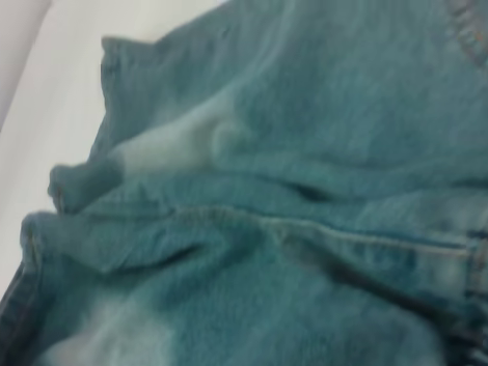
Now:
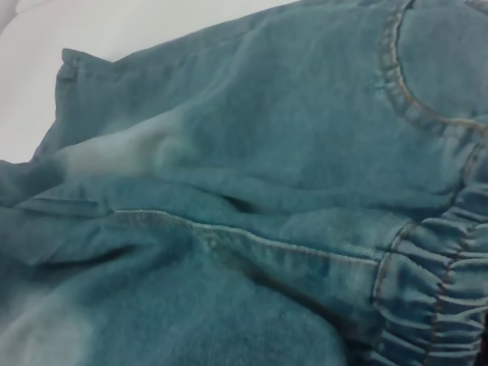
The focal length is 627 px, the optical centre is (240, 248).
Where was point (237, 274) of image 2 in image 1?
[313, 269]
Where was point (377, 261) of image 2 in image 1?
[472, 250]
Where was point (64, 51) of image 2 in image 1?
[104, 39]
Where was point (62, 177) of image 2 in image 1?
[121, 177]
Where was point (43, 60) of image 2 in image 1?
[87, 50]
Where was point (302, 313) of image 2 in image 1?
[392, 312]
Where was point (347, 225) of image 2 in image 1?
[432, 208]
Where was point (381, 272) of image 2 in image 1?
[478, 262]
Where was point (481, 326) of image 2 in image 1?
out of view
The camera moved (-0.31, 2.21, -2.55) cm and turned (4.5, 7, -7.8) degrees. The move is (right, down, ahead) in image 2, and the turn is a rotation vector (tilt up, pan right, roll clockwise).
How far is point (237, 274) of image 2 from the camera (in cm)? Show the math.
In image 1: (313, 269)
Lens distortion: small
With the camera's turn undone = (313, 269) rotated by (-4.5, -7, 7.8) degrees = (230, 323)
Parallax in y = 323 − 274 = 49 px
Pixels from centre = 323 − 248 = 75 px
Depth = (focal length × move down − pixels from centre × move ahead) ÷ parallax = (627 × 2.21 − 75 × (-2.55)) ÷ 49 = (1385.67 − (-191.25)) ÷ 49 = 1576.92 ÷ 49 = 32.2 cm
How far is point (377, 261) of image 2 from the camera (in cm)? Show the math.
In image 1: (472, 250)
Lens distortion: small
With the camera's turn undone = (472, 250) rotated by (-4.5, -7, 7.8) degrees = (384, 324)
Parallax in y = 324 − 261 = 63 px
Pixels from centre = 324 − 248 = 76 px
Depth = (focal length × move down − pixels from centre × move ahead) ÷ parallax = (627 × 2.21 − 76 × (-2.55)) ÷ 63 = (1385.67 − (-193.8)) ÷ 63 = 1579.47 ÷ 63 = 25.1 cm
